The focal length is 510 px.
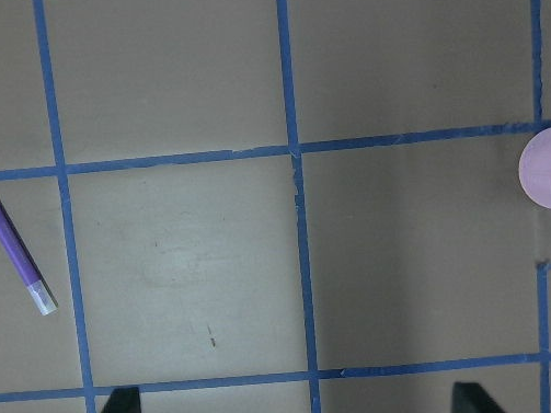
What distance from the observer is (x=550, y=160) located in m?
0.458

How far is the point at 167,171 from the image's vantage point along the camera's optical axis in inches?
20.31

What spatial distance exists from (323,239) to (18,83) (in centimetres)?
34.9

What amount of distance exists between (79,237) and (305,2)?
0.329 metres

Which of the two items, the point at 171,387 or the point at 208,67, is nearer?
the point at 208,67

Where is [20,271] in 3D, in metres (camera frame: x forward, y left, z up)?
(0.517, 0.265, -0.067)

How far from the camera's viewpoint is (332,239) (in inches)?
20.64

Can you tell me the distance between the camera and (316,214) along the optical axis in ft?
1.711

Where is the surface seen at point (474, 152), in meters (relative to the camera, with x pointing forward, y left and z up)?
(0.517, -0.198, 0.053)

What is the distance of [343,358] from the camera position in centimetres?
53.6

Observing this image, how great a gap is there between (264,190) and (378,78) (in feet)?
0.518

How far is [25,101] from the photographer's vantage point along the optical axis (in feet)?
1.666

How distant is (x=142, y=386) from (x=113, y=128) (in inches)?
10.82

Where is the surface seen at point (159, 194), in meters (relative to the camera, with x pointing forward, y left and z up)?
(0.518, 0.119, 0.012)

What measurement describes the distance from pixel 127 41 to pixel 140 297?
26.2cm

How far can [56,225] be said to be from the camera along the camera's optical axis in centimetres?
52.0

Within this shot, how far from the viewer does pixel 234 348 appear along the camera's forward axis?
0.535 metres

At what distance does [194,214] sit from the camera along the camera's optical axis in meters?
0.521

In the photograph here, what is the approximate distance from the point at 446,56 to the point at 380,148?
0.108 metres
